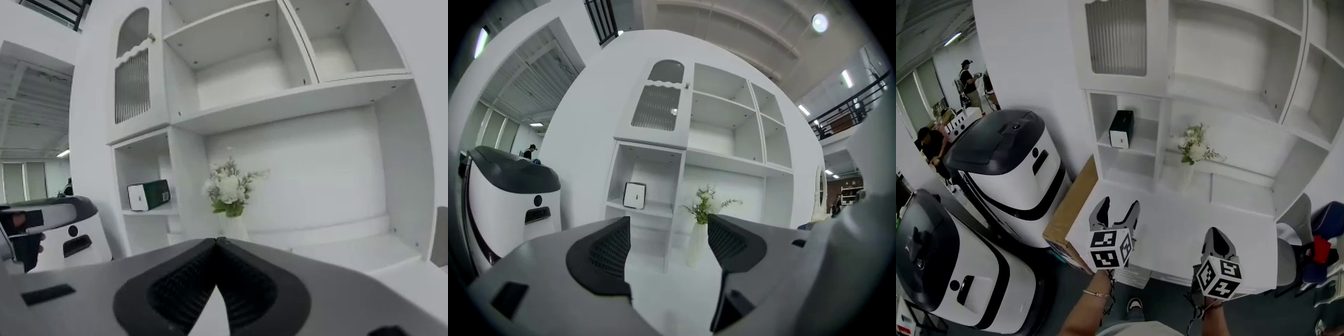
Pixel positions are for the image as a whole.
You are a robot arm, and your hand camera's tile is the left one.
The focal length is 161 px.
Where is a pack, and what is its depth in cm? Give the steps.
Pixel: (147, 195)
Opposite edges: (146, 182), (151, 209)
Size in the image = √((151 - 146)² + (209 - 182)²) = 27 px
Actual size ≈ 8.5 cm
Distance = focal length × actual size / size in the image = 161 × 8.5 / 27 = 50.7 cm
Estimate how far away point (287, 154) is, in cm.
56.3
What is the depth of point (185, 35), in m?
0.460
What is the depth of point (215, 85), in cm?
65.1
